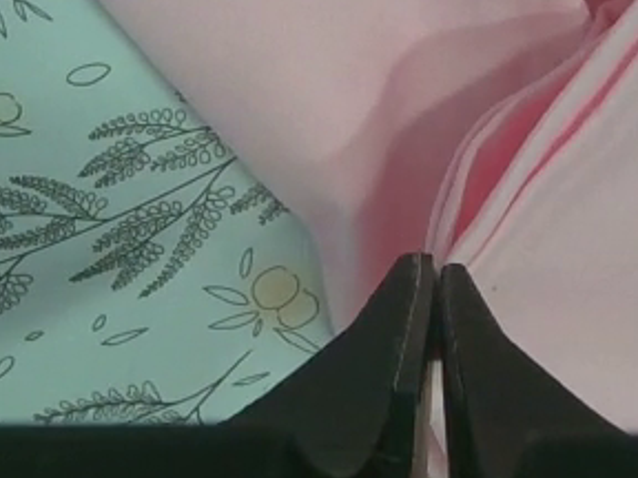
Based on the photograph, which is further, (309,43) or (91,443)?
(309,43)

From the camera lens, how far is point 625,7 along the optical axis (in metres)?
0.184

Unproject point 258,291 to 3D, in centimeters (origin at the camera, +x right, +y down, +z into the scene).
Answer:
(-1.3, 1.1, 19.9)

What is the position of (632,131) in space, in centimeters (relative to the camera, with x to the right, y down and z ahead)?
(7.4, -2.5, 19.7)

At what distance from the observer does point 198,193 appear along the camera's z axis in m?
0.187

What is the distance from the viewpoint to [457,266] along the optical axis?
5.37 inches

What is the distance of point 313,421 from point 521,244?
0.129 meters

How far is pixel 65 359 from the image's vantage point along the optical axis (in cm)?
19.1

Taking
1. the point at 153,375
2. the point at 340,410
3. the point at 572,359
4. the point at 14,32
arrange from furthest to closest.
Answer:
the point at 572,359 > the point at 153,375 > the point at 14,32 > the point at 340,410

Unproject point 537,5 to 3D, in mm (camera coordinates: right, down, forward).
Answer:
(47, -50, 180)

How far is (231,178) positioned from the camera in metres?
0.188

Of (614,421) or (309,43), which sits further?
(614,421)

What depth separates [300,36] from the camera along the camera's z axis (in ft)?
0.559

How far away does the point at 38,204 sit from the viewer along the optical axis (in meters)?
0.179

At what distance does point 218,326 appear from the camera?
199 mm

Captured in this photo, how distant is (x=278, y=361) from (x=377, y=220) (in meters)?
0.043

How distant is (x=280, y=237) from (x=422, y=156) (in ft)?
0.119

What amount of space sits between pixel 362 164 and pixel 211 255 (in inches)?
1.51

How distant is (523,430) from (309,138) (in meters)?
0.110

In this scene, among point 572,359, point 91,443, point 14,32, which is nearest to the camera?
point 91,443

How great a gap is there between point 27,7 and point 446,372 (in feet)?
0.373

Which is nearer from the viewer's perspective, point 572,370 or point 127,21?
point 127,21

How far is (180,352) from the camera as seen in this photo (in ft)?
0.651
